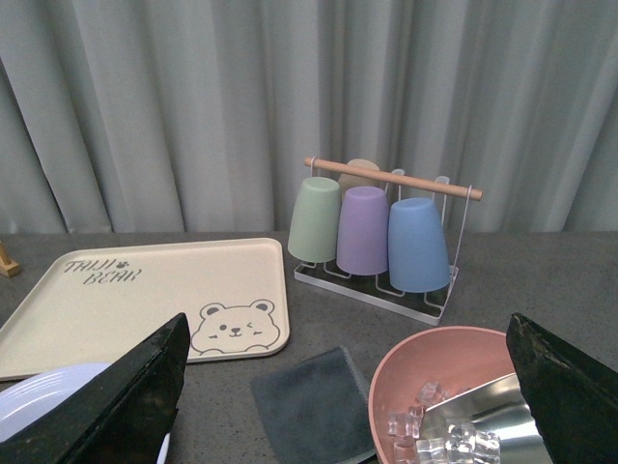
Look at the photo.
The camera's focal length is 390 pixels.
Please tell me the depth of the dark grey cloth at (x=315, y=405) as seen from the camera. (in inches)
16.1 in
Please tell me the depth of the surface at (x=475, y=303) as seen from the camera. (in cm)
56.8 cm
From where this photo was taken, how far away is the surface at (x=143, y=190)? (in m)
0.696 m
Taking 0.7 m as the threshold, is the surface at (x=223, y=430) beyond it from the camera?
No
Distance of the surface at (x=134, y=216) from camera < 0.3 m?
No
